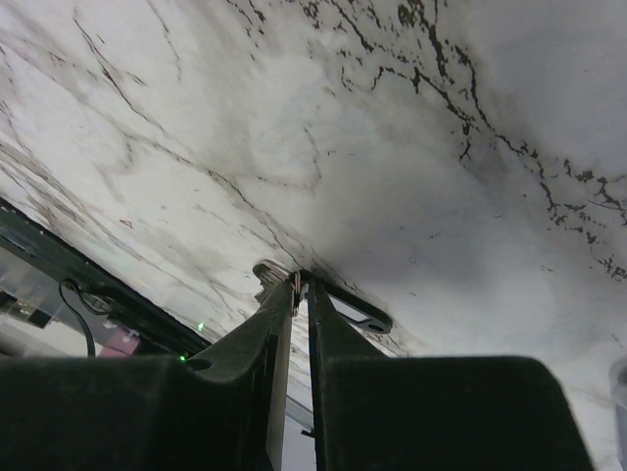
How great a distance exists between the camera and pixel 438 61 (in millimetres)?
65

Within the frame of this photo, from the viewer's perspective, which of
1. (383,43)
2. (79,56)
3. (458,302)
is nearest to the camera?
(383,43)

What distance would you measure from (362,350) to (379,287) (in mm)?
59

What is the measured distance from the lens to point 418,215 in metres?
0.099

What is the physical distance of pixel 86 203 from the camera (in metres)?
0.185

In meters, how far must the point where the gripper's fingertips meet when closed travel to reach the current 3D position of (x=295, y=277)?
0.008

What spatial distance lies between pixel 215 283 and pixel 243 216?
0.083m

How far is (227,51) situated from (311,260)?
0.079 m

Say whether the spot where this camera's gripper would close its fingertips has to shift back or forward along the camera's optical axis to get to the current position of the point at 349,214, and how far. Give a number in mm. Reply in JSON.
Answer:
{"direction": "back", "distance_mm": 39}

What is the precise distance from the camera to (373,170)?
92 millimetres

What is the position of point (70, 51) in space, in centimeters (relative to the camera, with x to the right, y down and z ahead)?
(-6.4, -4.9, 9.9)

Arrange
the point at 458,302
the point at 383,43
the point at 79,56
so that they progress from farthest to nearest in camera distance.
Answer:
the point at 458,302 → the point at 79,56 → the point at 383,43

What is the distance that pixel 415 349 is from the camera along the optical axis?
0.570ft

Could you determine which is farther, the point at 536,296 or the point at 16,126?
the point at 16,126

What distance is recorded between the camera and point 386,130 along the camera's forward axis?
0.081 meters

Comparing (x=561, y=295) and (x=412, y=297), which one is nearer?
(x=561, y=295)

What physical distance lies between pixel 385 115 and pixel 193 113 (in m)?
0.052

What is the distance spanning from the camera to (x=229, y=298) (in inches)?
8.60

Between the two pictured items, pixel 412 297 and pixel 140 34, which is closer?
pixel 140 34

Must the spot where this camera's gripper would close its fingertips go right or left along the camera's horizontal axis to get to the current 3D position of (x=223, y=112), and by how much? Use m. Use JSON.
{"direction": "left", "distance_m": 0.017}

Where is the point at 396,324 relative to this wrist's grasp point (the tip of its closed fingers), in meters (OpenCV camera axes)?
(0.039, 0.016, 0.010)

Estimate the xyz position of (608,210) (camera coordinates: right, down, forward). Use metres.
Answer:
(0.058, -0.005, 0.076)

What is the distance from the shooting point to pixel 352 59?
71mm

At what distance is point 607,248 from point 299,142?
0.074 metres

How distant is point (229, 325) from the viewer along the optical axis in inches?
10.54

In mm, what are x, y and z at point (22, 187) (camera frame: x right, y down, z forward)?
(-157, -27, 203)

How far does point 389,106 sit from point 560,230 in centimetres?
4.7
